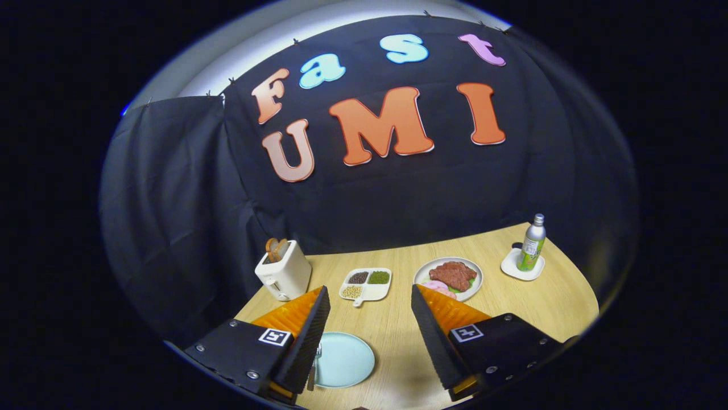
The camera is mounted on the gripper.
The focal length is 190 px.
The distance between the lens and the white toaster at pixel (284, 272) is 51.2 centimeters.
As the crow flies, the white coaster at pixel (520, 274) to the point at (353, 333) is 51.1 centimeters.
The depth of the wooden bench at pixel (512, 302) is 31.8 centimeters.
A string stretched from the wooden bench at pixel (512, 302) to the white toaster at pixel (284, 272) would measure 66.5 centimeters.
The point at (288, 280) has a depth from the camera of 52.1 centimeters.
